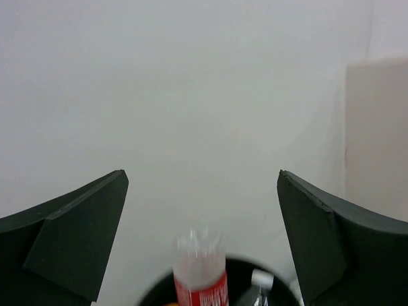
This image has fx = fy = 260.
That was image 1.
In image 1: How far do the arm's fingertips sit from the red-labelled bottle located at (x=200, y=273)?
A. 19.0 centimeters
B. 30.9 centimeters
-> A
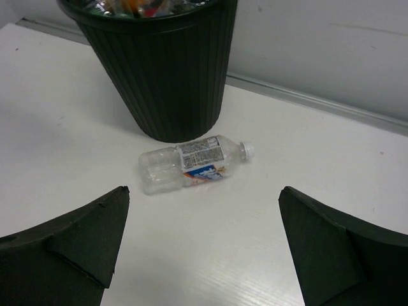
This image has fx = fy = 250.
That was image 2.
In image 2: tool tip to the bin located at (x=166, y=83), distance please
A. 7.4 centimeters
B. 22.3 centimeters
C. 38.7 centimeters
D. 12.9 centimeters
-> B
